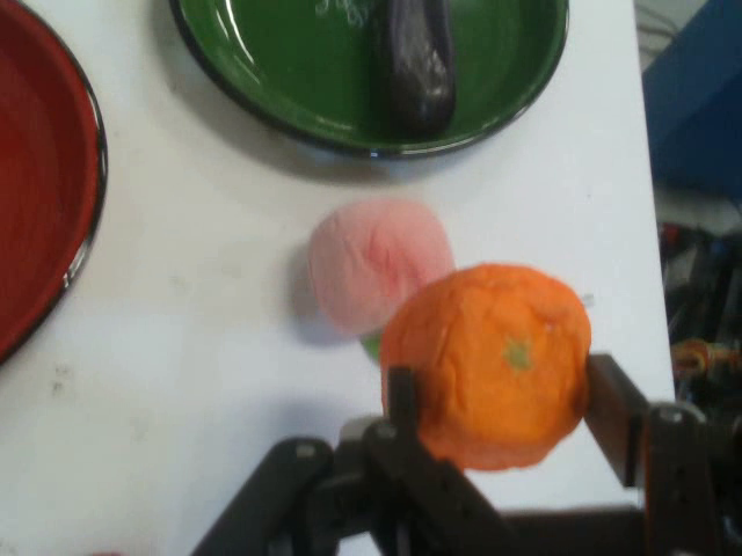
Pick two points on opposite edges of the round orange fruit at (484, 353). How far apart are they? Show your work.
Physical size ~ 5.3 cm
Opposite edges: (478, 468), (490, 264)
Size in pixels = sqrt((490 - 478)**2 + (468 - 264)**2) = 204 px
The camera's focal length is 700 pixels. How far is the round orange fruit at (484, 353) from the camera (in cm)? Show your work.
Distance from the camera = focal length * physical size / size in pixels = 700 * 5.3 / 204 = 18.2 cm
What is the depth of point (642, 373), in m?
0.377
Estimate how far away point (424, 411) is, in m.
0.176
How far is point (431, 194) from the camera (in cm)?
38.9
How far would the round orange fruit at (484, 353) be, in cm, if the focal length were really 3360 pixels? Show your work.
Distance from the camera = focal length * physical size / size in pixels = 3360 * 5.3 / 204 = 87.3 cm
